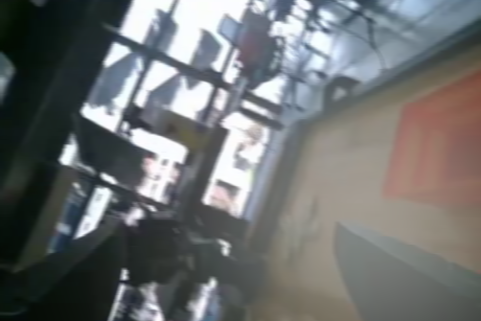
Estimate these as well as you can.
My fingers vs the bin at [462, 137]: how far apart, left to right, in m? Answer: 0.247 m right
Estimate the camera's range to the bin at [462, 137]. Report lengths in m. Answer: 0.330 m
